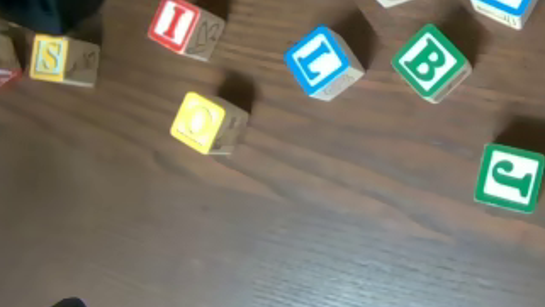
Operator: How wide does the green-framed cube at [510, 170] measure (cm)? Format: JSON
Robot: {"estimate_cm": 3.0}
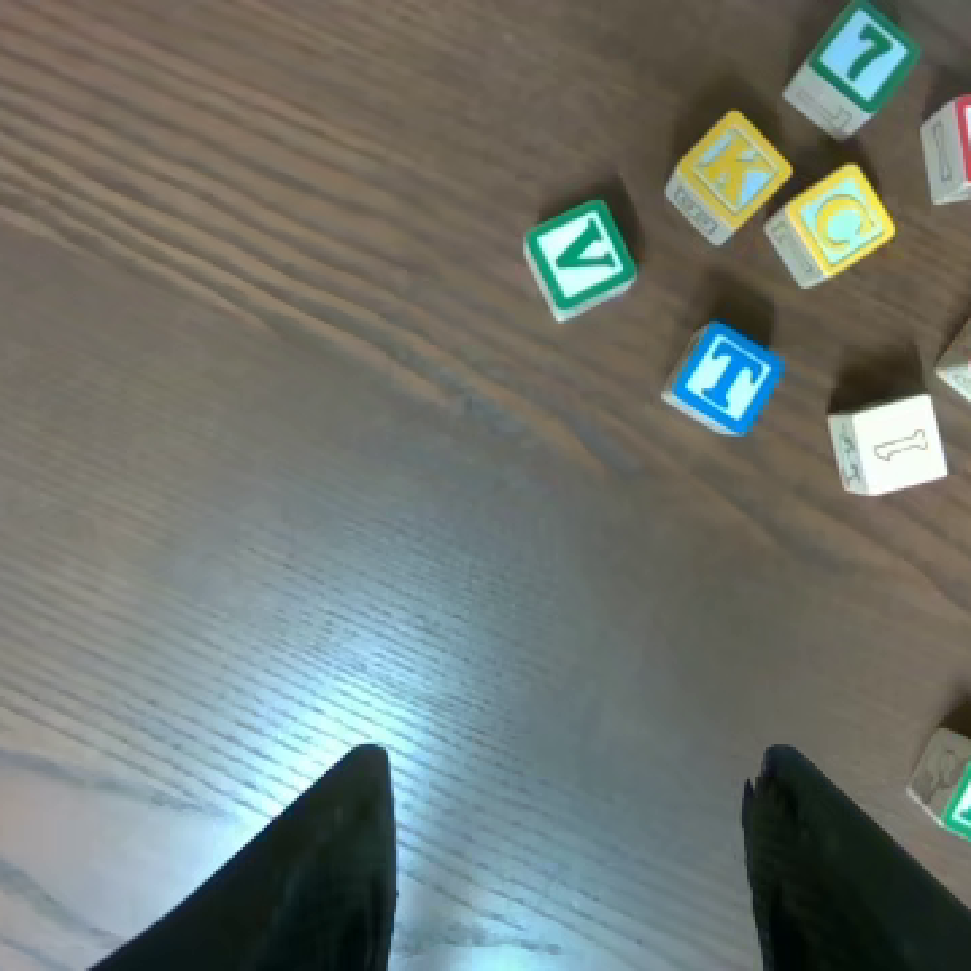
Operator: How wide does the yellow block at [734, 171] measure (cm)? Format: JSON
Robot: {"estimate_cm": 3.0}
